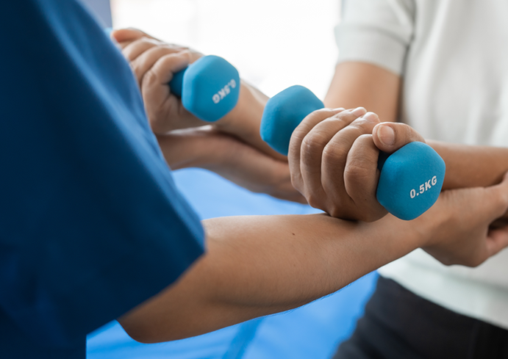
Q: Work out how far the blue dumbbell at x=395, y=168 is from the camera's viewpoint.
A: approximately 38.2 centimeters
